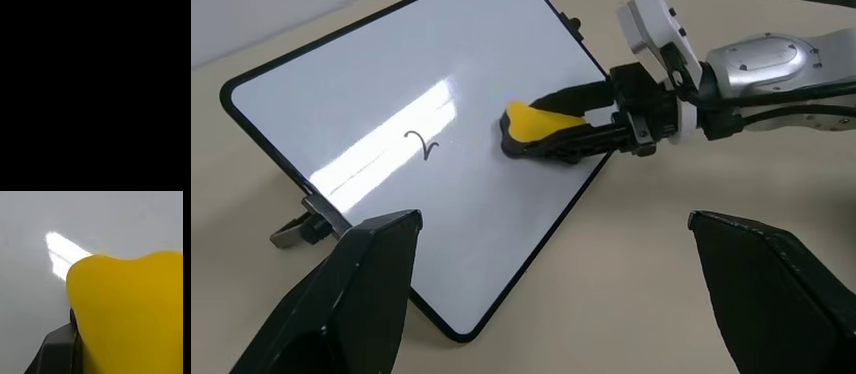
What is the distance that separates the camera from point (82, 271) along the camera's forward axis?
0.330 ft

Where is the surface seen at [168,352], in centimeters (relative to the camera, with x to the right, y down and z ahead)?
(1.9, 1.7, 8.9)

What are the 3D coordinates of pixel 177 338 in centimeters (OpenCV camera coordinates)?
(2.1, 1.4, 9.1)

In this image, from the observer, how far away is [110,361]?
0.291ft

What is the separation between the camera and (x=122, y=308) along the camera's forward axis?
95mm

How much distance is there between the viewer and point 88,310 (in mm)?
95

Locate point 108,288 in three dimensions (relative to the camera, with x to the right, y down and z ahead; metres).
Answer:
(0.004, 0.002, 0.098)

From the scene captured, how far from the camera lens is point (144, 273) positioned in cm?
10.0

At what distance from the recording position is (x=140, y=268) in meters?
0.101

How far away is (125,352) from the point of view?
0.090 metres

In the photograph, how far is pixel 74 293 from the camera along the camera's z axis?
97 mm

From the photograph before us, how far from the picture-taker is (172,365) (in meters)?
0.088
